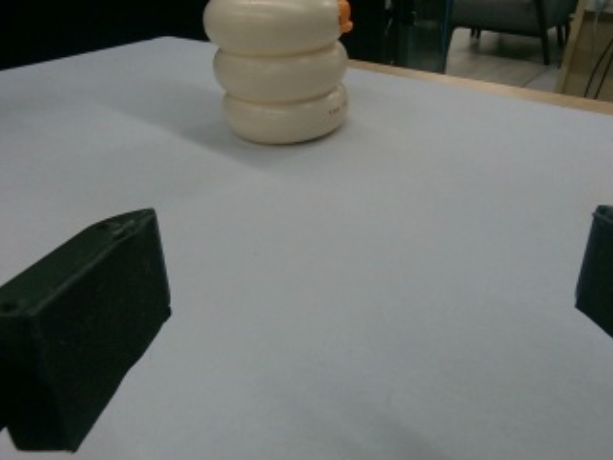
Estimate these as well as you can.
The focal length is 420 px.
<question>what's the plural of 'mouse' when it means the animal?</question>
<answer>Mice</answer>
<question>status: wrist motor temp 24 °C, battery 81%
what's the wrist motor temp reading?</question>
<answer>24 °C</answer>
<question>Distance of the surface at x=196, y=428 from the lens, in m? Tell me briefly.</question>
<answer>The camera is 0.15 m from the surface at x=196, y=428.</answer>
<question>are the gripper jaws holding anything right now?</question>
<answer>No, nothing between them</answer>
<question>what depth is the point near x=276, y=71 at
In m, please. Tell me briefly.</question>
<answer>About 0.29 m from the camera.</answer>
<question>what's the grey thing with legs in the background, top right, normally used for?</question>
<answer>Sitting on</answer>
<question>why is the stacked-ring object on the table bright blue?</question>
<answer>It's not blue, it's cream coloured</answer>
